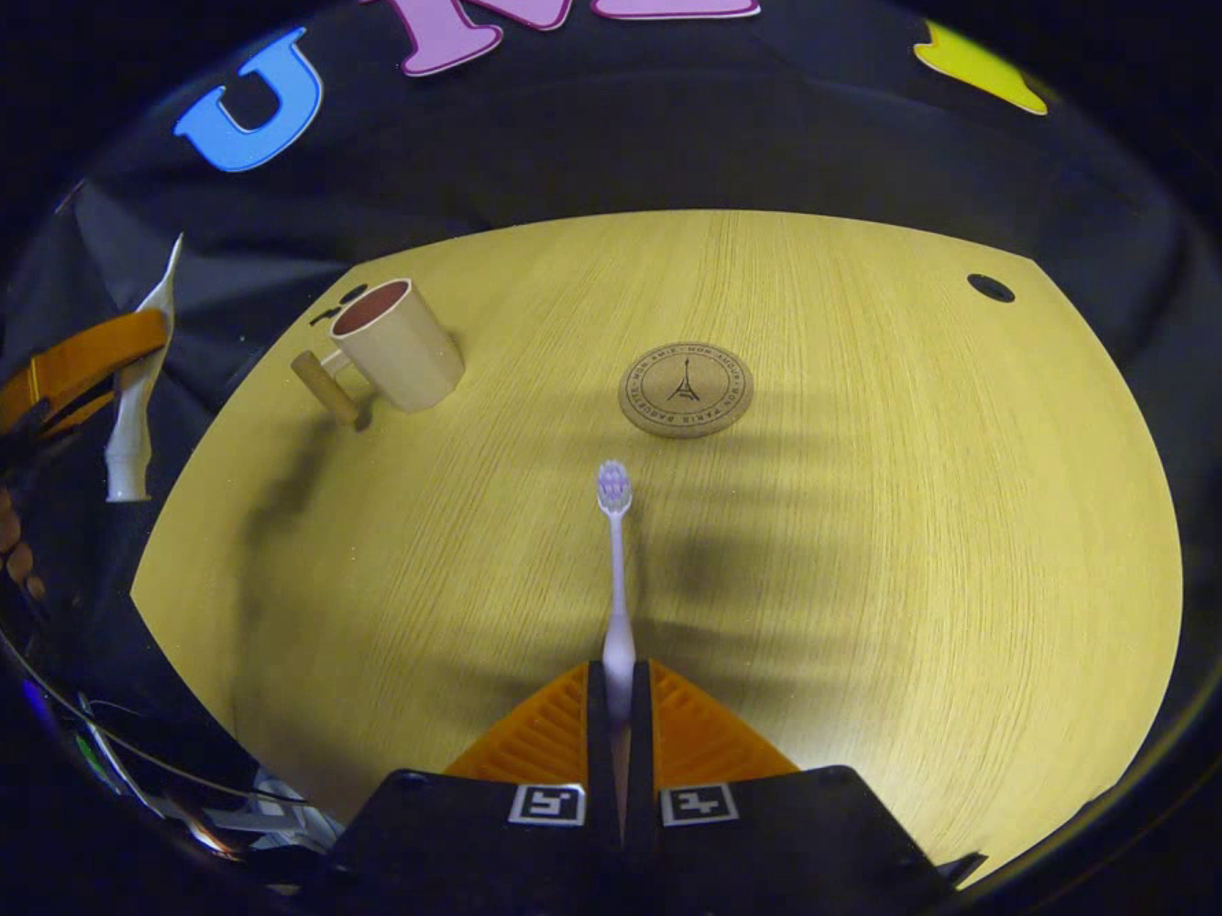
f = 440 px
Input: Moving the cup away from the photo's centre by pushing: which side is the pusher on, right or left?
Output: Right.
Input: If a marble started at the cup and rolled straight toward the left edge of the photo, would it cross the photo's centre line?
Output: No.
